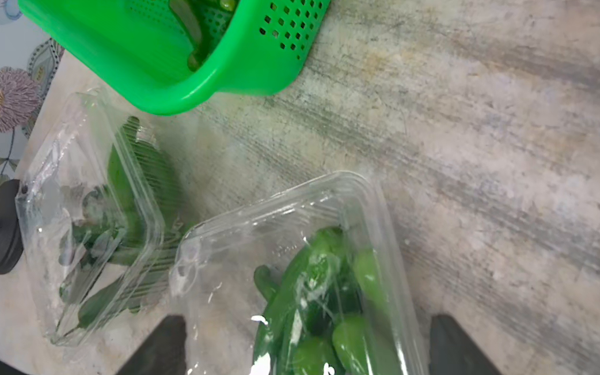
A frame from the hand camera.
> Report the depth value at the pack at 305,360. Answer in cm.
19.2 centimeters.
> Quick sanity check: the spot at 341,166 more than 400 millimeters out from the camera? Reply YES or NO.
NO.
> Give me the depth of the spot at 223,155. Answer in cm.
31.2 centimeters.
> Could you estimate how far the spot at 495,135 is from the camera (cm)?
19.8 centimeters.
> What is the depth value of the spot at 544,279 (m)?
0.183 meters.
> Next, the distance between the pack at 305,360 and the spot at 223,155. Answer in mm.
168 millimeters.
